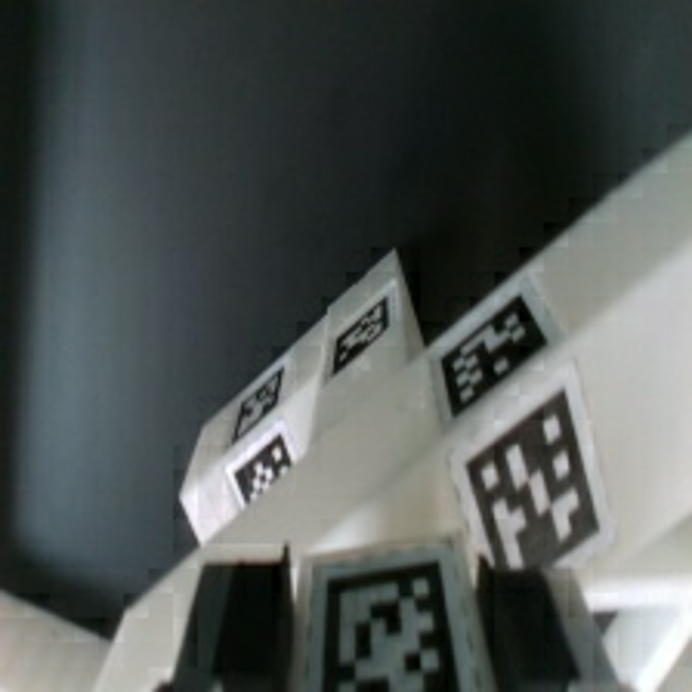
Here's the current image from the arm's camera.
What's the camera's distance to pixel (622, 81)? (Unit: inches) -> 6.9 in
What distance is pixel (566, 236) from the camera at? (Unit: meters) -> 0.112 m
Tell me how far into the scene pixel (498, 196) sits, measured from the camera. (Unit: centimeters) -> 18.3 cm
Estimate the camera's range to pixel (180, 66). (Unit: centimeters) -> 17.8 cm
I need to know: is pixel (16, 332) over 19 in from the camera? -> Nope
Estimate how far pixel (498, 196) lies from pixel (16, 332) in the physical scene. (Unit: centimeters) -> 19.5 cm
